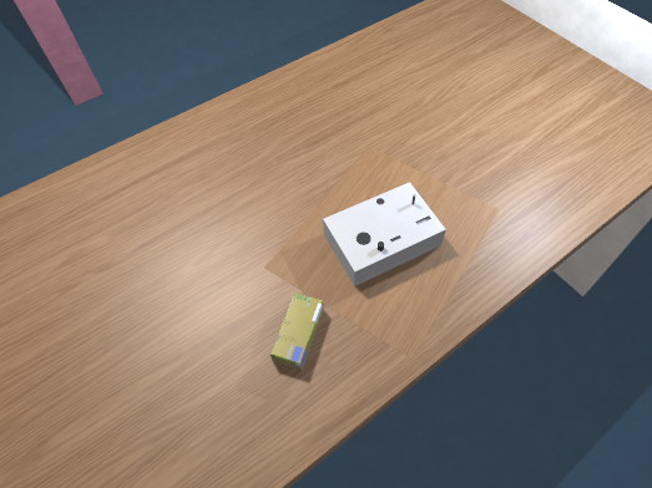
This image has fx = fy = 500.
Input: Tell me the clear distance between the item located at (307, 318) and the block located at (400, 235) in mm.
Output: 63 mm.
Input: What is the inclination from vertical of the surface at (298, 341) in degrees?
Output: 89°.
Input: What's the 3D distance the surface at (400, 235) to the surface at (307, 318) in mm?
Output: 200 mm.
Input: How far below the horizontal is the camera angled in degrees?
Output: 58°.
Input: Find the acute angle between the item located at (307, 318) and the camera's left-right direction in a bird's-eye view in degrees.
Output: 72°.
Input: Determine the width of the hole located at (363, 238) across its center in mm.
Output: 25 mm.
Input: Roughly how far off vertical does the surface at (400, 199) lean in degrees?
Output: 90°.
